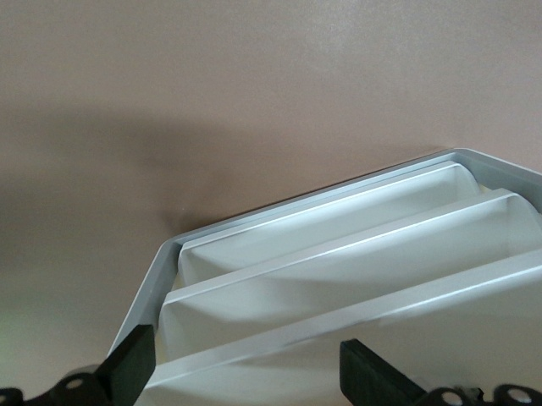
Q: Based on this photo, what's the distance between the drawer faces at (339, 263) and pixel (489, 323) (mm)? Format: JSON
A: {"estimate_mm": 88}
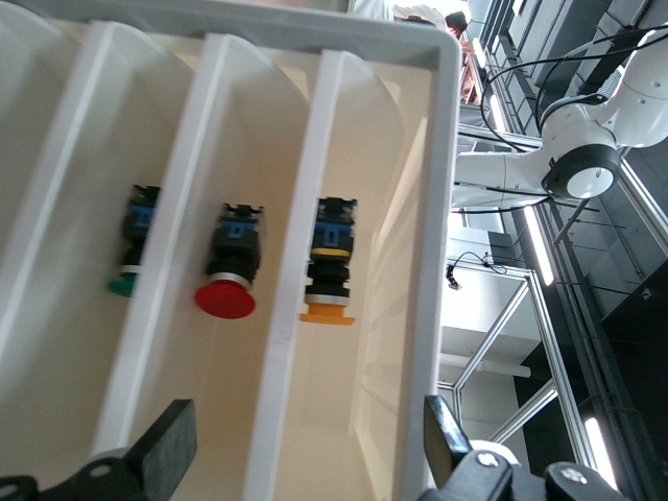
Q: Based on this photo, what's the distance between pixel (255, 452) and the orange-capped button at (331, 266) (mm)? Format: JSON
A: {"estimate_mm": 114}
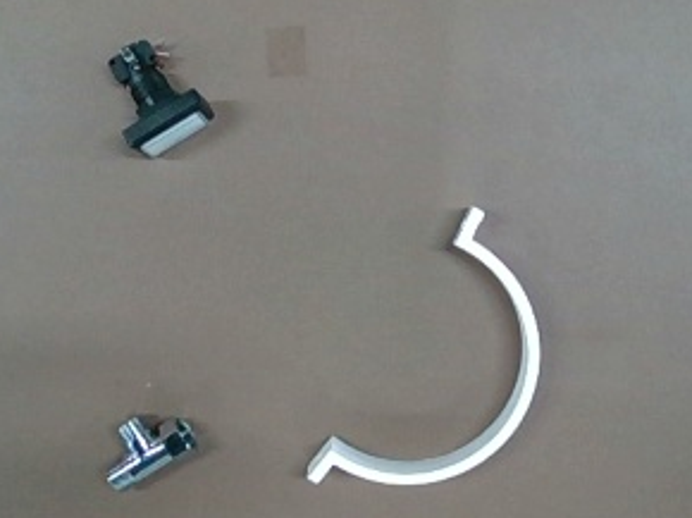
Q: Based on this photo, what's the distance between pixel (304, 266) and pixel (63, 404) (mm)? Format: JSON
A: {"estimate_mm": 178}
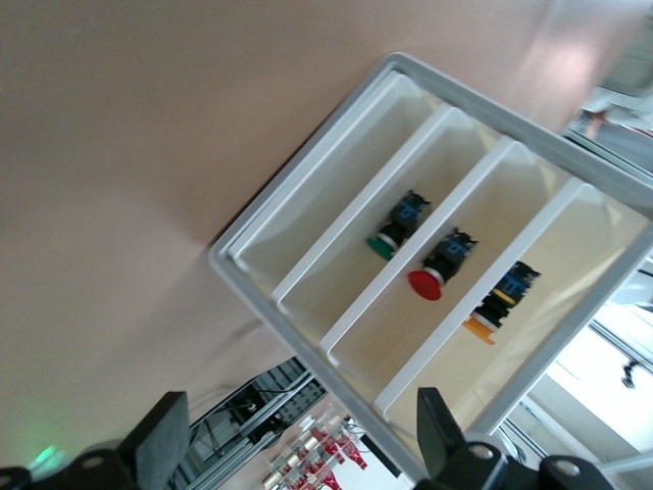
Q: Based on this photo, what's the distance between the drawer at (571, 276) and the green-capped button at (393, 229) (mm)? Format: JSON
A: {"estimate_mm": 213}
